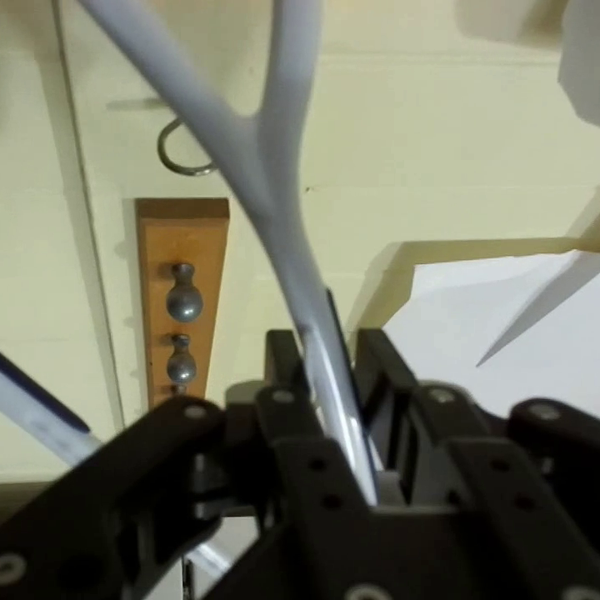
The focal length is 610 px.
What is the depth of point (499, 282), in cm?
38.7
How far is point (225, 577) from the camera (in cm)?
8.4
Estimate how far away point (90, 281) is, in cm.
38.7
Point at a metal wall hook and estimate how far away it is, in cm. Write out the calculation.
Location: (183, 297)
Edges: (185, 262), (185, 322)
Apparent size = 322 − 262 = 60 px
Real size ≈ 3.1 cm
Distance from the camera = focal length × real size ÷ apparent size = 610 × 3.1 ÷ 60 = 31.5 cm
